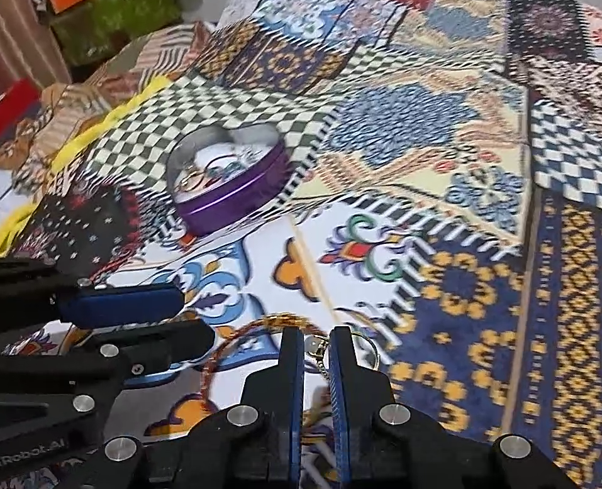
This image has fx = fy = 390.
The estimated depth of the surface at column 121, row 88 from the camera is 36.3 in.
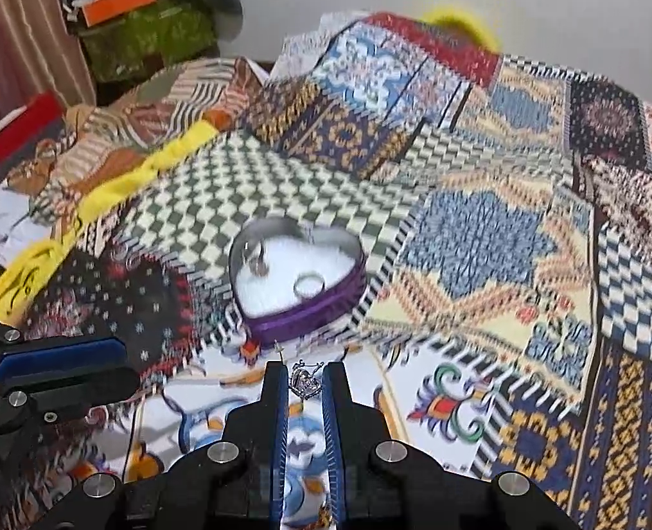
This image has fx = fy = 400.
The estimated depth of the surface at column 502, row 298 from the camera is 10.0 in.
